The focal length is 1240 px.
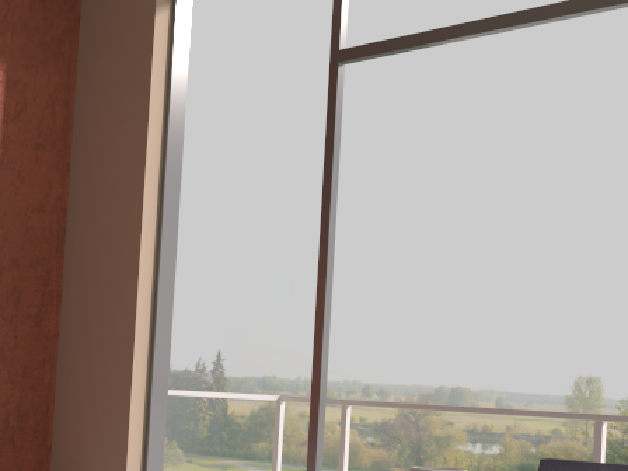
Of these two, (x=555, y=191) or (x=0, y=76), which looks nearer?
(x=0, y=76)

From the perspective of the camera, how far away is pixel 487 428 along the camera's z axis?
22.4 meters

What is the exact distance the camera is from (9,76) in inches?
222

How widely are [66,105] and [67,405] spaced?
1.38m

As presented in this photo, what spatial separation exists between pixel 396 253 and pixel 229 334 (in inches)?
133

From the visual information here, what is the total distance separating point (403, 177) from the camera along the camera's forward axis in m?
22.8

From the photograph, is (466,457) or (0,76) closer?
(0,76)

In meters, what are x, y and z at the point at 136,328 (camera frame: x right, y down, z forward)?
(-0.76, 0.40, 5.32)

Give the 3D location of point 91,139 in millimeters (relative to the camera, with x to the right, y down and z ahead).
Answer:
(-1008, -432, 5724)

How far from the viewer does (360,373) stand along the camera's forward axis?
22329mm

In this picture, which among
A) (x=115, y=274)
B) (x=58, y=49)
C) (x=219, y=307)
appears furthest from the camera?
(x=219, y=307)

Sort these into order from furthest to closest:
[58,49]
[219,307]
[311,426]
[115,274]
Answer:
[219,307] > [58,49] > [115,274] > [311,426]

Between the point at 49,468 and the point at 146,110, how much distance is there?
1689 millimetres

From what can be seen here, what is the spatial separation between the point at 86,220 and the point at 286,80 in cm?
1742

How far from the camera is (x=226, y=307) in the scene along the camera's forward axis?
22266 millimetres

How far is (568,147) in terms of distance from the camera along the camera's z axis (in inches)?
913

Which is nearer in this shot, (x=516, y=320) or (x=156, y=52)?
(x=156, y=52)

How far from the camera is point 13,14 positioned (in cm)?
566

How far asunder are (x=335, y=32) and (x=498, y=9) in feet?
62.7

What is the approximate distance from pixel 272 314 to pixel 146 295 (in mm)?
16990

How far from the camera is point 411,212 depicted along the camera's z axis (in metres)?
22.8

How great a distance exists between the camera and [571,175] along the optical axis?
23.1 meters

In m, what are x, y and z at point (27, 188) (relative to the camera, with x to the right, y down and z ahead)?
(-1.29, -0.21, 5.66)
